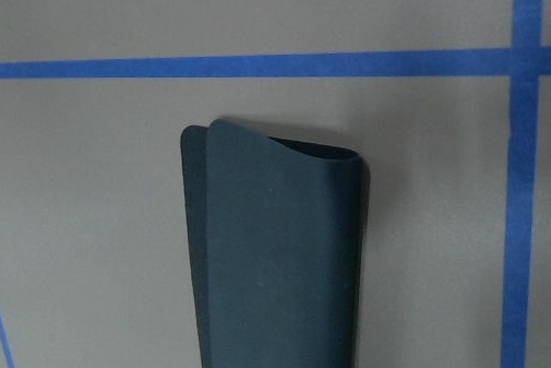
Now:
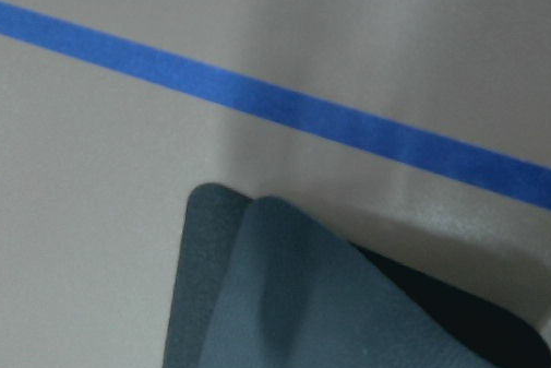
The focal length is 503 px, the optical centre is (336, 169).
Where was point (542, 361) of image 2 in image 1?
[349, 158]
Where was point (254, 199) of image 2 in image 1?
[210, 126]
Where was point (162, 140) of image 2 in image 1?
[163, 108]
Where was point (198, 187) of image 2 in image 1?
[184, 129]
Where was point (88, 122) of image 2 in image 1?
[130, 111]
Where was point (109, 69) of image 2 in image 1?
[134, 77]
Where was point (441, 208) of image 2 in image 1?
[291, 95]
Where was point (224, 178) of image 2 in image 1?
[195, 119]
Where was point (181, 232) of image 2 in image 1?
[183, 162]
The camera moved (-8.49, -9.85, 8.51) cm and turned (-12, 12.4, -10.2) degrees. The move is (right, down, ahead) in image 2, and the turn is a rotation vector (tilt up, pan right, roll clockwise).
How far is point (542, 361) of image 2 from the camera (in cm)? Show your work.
Same point in image 1: (349, 158)
Lens distortion: small
Corrected for the turn = (349, 158) rotated by (12, -12.4, 10.2) degrees = (250, 42)
Parallax in y = 42 - 361 = -319 px
Pixels from centre = 42 - 169 = -127 px
Depth = (focal length * move down - pixels from centre * move ahead) / parallax = (503 * (-9.85) - (-127) * 8.51) / (-319) = (-4954.55 - (-1080.77)) / (-319) = -3873.78 / (-319) = 12.1 cm
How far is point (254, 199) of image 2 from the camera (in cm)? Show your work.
Same point in image 1: (210, 126)
Lens distortion: small
Corrected for the turn = (210, 126) rotated by (12, -12.4, 10.2) degrees = (98, -28)
Parallax in y = -28 - 199 = -227 px
Pixels from centre = -28 - 169 = -197 px
Depth = (focal length * move down - pixels from centre * move ahead) / parallax = (503 * (-9.85) - (-197) * 8.51) / (-227) = (-4954.55 - (-1676.47)) / (-227) = -3278.08 / (-227) = 14.4 cm
